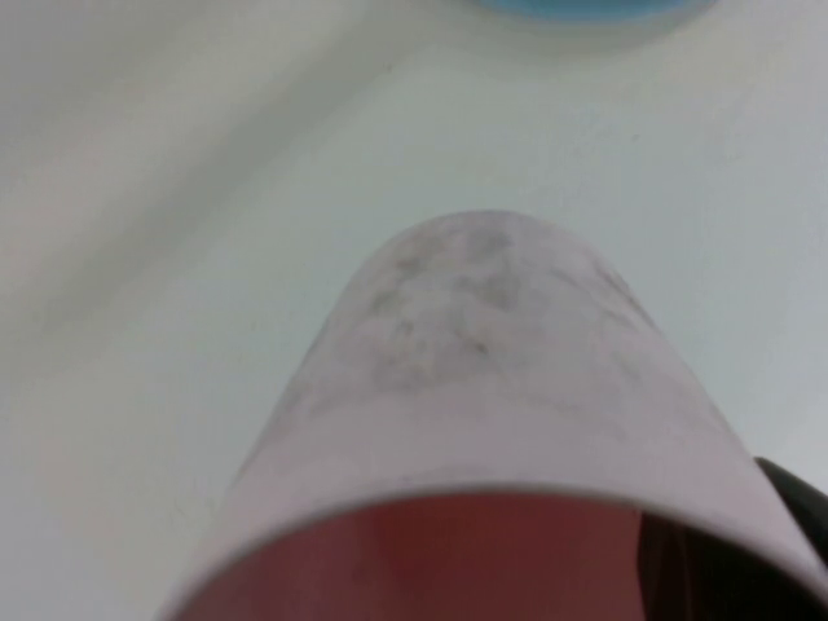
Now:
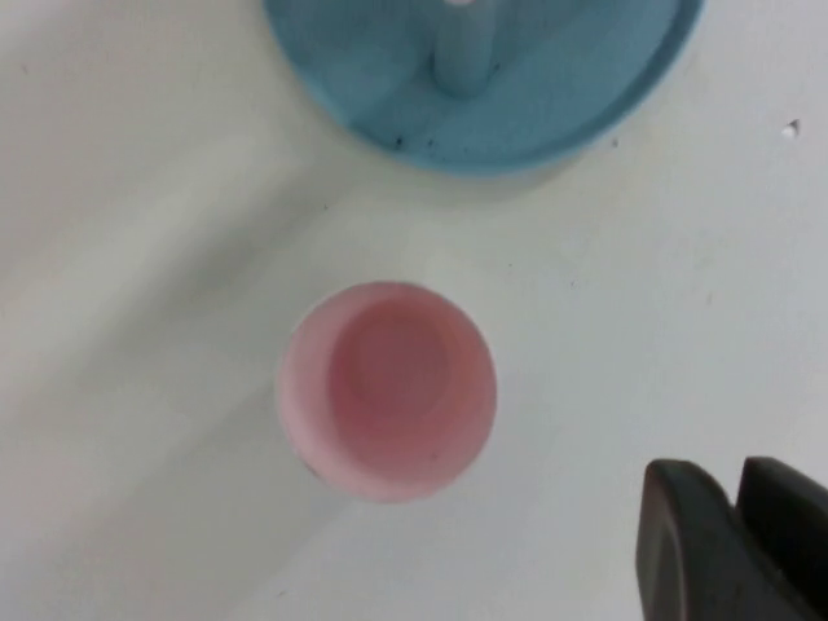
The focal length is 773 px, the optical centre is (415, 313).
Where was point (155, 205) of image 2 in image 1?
[171, 54]
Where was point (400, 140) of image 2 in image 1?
out of view
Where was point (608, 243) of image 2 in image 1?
[787, 93]
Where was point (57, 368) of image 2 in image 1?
[76, 265]
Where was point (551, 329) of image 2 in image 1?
[697, 212]
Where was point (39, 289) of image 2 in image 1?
[41, 168]
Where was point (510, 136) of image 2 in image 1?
out of view
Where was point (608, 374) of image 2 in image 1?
[770, 271]
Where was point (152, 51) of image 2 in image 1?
out of view
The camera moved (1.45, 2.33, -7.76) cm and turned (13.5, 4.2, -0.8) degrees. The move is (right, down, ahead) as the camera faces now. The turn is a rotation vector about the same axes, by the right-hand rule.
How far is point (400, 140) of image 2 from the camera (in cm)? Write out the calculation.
In image 1: out of view, so can't triangulate
Depth by eye ≈ 34.1 cm
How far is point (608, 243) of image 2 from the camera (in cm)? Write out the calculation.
In image 1: (787, 93)
Lens distortion: small
Corrected for the turn = (787, 93) rotated by (-13.5, -4.2, 0.8) degrees = (709, 289)
Parallax in x = 709 − 608 = 101 px
Pixels from centre = 709 − 415 = 294 px
Depth = (focal length × move right − pixels from centre × move ahead) / parallax = (773 × 1.45 − 294 × (-7.76)) / 101 = (1120.85 − (-2281.44)) / 101 = 3402.29 / 101 = 33.7 cm
